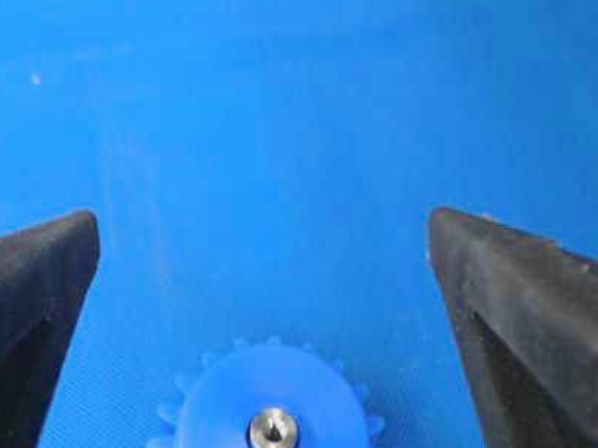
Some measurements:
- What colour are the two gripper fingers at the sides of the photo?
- The gripper fingers are dark grey.
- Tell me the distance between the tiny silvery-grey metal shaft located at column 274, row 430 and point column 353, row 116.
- Approx. 14.0 centimetres.
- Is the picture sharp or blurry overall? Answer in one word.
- Blurry
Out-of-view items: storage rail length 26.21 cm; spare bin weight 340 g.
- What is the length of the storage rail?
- The storage rail is 26.21 cm long.
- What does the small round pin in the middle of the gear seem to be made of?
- Shiny metal
